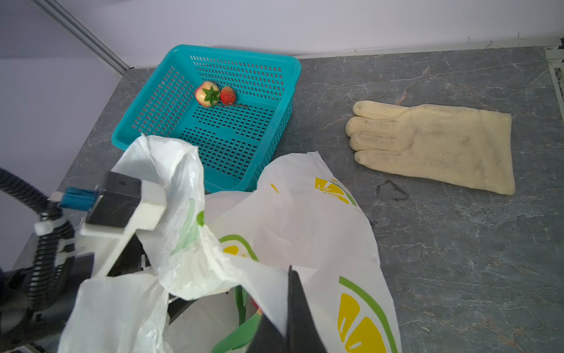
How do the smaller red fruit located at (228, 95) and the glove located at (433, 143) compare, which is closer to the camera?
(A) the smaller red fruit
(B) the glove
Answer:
B
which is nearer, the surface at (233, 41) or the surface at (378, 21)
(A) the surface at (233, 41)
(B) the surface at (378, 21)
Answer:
B
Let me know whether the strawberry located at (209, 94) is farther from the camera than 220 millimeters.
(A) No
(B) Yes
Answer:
B
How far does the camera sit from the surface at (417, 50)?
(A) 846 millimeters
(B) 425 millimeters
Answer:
B
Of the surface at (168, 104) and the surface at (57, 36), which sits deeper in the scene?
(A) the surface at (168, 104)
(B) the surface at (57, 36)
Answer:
B
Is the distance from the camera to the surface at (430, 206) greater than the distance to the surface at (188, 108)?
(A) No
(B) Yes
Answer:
A
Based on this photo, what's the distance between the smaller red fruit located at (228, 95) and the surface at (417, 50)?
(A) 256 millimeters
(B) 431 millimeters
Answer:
B
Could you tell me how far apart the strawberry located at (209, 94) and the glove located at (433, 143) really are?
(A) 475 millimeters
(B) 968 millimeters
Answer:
A
